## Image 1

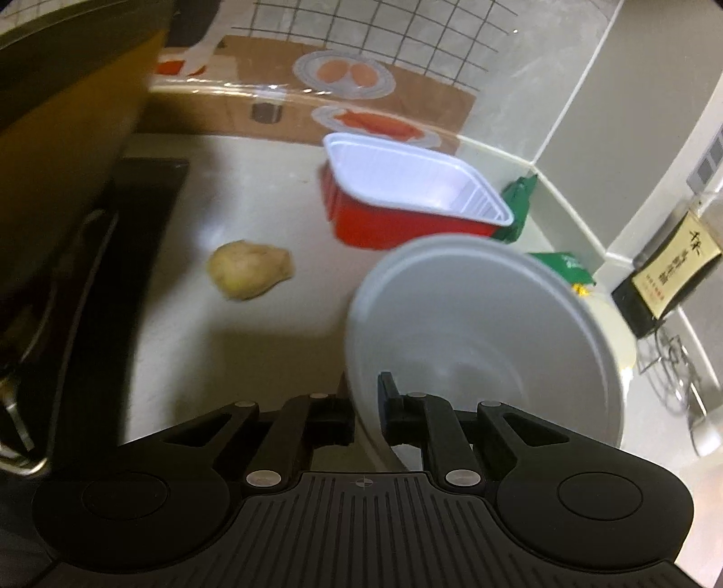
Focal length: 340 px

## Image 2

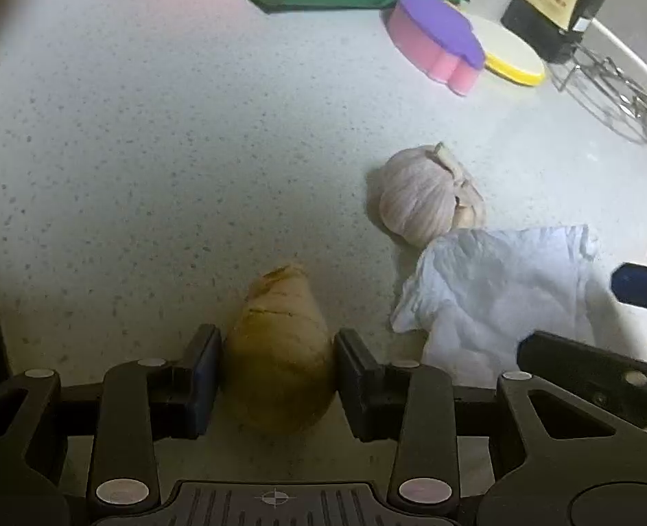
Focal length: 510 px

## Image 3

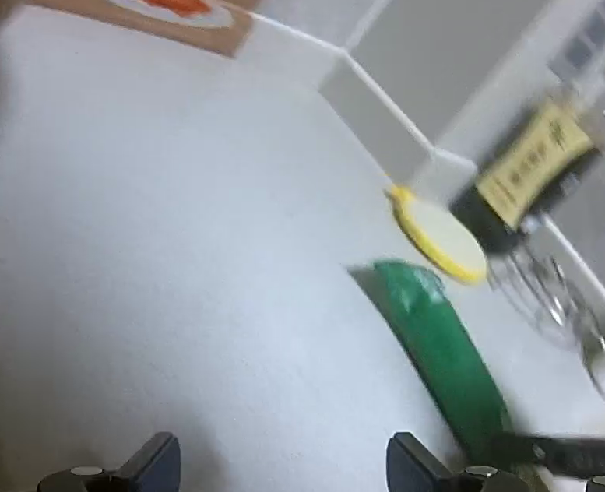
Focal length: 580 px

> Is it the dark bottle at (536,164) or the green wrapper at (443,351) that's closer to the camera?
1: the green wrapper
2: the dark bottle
1
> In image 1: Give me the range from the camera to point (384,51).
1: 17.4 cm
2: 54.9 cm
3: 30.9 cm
3
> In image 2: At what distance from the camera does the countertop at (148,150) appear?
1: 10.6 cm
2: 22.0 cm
2
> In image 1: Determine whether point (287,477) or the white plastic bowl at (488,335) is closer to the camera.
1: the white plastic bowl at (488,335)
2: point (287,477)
2
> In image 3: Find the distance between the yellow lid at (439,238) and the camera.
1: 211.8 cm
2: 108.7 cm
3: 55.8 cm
3
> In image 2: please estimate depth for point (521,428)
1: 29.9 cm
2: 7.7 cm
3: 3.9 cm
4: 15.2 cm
2
